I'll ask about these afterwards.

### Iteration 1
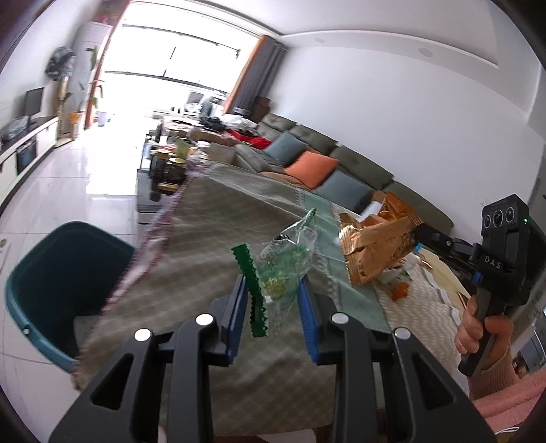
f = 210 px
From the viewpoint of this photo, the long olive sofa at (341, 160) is 198 centimeters away.
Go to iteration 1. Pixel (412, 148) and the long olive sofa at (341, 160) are 74 centimeters apart.
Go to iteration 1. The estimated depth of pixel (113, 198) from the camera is 127 centimeters.

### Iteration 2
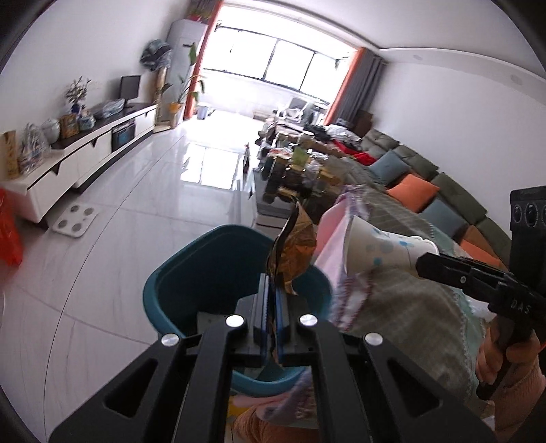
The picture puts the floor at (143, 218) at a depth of 113 centimeters.

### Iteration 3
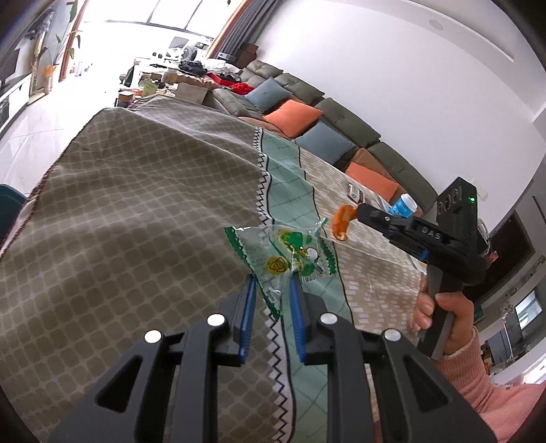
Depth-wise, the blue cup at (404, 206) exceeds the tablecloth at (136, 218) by 35 centimeters.
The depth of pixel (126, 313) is 9 centimeters.
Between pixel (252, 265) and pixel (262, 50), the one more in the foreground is pixel (252, 265).
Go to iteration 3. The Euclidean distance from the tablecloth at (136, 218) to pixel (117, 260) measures 3 centimeters.
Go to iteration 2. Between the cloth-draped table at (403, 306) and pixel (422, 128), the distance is 289 centimeters.
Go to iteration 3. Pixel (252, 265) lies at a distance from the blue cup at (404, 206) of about 51 centimeters.
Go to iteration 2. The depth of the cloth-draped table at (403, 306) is 19 centimeters.
